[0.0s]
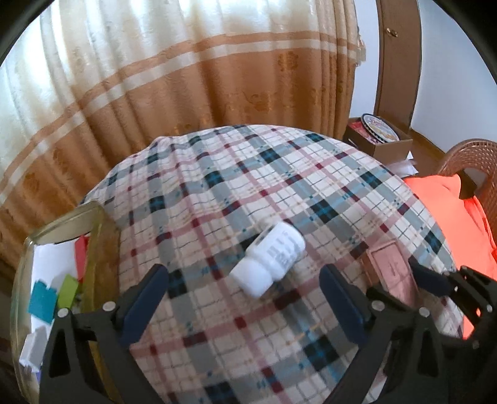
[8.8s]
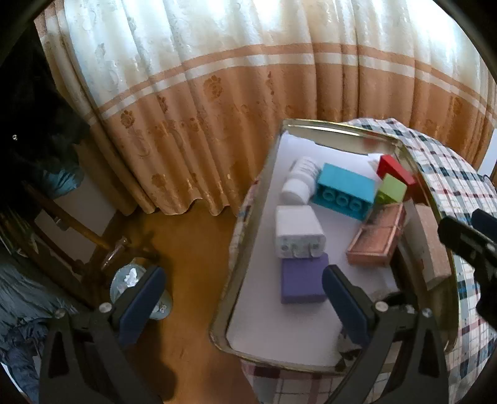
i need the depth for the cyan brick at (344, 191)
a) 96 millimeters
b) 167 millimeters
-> b)
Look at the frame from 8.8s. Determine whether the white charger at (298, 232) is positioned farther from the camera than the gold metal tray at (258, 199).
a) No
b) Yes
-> a)
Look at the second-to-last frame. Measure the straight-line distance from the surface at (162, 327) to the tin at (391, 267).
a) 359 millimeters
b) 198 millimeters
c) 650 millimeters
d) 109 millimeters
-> b)
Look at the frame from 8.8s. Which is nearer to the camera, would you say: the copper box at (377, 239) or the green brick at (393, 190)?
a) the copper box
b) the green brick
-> a)
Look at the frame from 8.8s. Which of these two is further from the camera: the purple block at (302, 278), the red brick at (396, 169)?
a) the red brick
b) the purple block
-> a)
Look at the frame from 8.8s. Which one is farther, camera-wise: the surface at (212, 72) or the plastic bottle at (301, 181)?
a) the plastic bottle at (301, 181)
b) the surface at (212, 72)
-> b)
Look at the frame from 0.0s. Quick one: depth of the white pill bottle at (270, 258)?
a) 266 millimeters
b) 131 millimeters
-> b)
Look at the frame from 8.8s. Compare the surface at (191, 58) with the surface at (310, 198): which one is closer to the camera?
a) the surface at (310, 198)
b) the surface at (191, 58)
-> a)
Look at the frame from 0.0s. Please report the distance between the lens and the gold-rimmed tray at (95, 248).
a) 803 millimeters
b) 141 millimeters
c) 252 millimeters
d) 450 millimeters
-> b)
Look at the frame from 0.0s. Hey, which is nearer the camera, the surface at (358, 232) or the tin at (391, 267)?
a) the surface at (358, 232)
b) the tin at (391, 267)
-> b)
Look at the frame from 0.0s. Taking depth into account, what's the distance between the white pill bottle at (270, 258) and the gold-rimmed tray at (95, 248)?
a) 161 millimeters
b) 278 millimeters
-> a)
